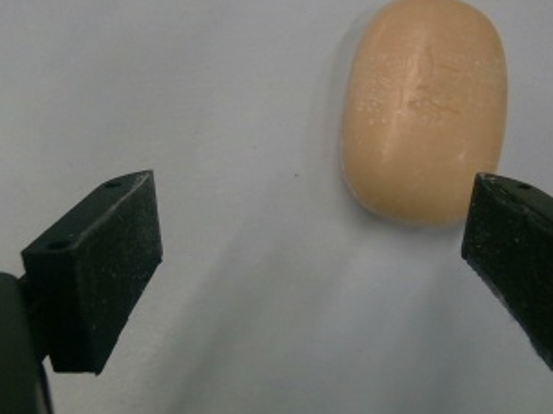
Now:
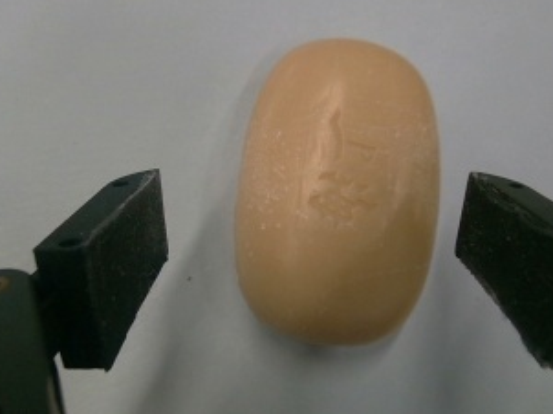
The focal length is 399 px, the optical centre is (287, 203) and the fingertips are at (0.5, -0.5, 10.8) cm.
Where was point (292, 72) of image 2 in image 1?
[393, 15]
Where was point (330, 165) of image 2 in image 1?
[424, 81]
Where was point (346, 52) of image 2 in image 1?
[437, 2]
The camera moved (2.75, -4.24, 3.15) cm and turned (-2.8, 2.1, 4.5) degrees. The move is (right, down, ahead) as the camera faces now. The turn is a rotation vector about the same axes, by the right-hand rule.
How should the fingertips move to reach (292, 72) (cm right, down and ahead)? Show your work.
Same point in image 1: (393, 15)
Lens distortion: small
With the camera's turn undone = (393, 15) rotated by (2.8, -2.1, -4.5) degrees = (364, -15)
Shift in y = -15 − 72 = -87 px
Pixels from centre = -15 − 203 = -218 px
Depth = (focal length × move down − pixels from centre × move ahead) ÷ shift = (399 × (-4.24) − (-218) × 3.15) ÷ (-87) = (-1691.76 − (-686.7)) ÷ (-87) = -1005.06 ÷ (-87) = 11.6 cm
Right of the camera = (x − centre x) × depth ÷ focal length = (292 − 287) × 11.6 ÷ 399 = 0.1 cm
Down from the camera = (y − centre y) × depth ÷ focal length = (72 − 203) × 11.6 ÷ 399 = -3.8 cm
Offset = (right, down, depth) − fingertips = (0.1, -3.8, 11.6) − (0.5, -0.5, 10.8) = (-0.4, -3.3, 0.8) cm
Between the fingers? no
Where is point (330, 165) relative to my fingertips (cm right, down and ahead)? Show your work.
Same point in image 1: (424, 81)
Lens distortion: small
With the camera's turn undone = (424, 81) rotated by (2.8, -2.1, -4.5) degrees = (399, 51)
Shift in y = 51 − 165 = -114 px
Pixels from centre = 51 − 203 = -152 px
Depth = (focal length × move down − pixels from centre × move ahead) ÷ shift = (399 × (-4.24) − (-152) × 3.15) ÷ (-114) = (-1691.76 − (-478.8)) ÷ (-114) = -1212.96 ÷ (-114) = 10.6 cm
Right of the camera = (x − centre x) × depth ÷ focal length = (330 − 287) × 10.6 ÷ 399 = 1.1 cm
Down from the camera = (y − centre y) × depth ÷ focal length = (165 − 203) × 10.6 ÷ 399 = -1.0 cm
Offset = (right, down, depth) − fingertips = (1.1, -1.0, 10.6) − (0.5, -0.5, 10.8) = (0.6, -0.5, -0.2) cm
Between the fingers? yes
